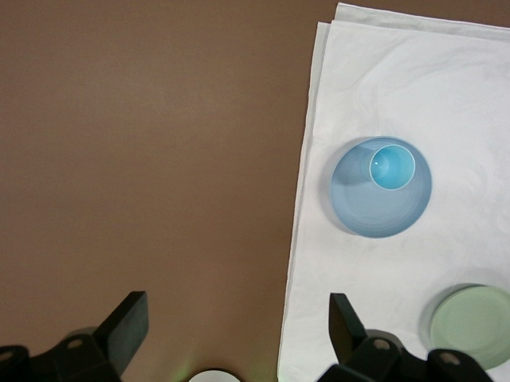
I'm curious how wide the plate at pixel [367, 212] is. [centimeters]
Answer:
19.9 centimeters.
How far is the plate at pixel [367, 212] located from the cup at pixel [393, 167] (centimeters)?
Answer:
10.2 centimeters.
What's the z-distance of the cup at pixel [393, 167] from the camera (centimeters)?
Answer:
56.9 centimeters.
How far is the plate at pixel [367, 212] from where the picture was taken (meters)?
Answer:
0.613 meters.
